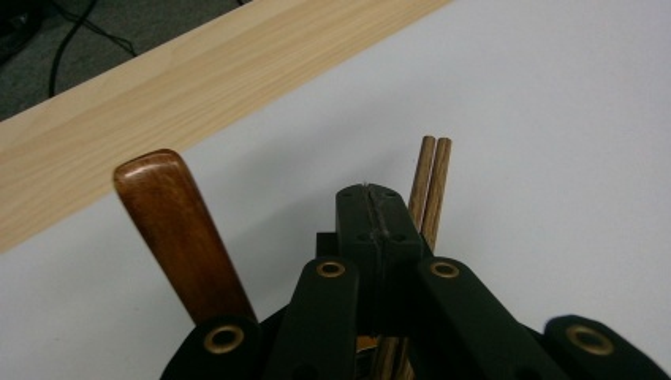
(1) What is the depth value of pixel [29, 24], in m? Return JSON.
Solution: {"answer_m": 1.108}
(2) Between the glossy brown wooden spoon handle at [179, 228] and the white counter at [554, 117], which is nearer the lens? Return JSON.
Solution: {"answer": "glossy brown wooden spoon handle"}
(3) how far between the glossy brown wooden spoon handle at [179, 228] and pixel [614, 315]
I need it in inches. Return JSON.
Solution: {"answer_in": 7.1}
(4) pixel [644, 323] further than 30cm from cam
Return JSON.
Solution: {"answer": false}
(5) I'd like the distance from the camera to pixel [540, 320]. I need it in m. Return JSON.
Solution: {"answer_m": 0.150}
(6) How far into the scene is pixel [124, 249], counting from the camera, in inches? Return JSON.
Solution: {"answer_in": 6.4}
